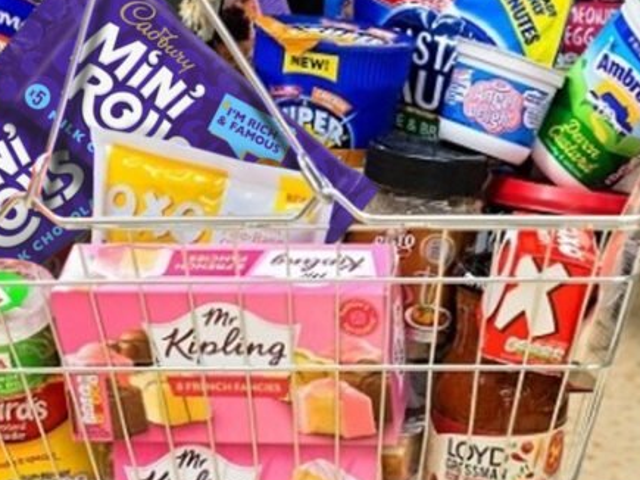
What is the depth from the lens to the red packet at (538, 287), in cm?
92.6
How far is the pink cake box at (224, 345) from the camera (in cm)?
91.0
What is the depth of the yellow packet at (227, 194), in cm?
93.8
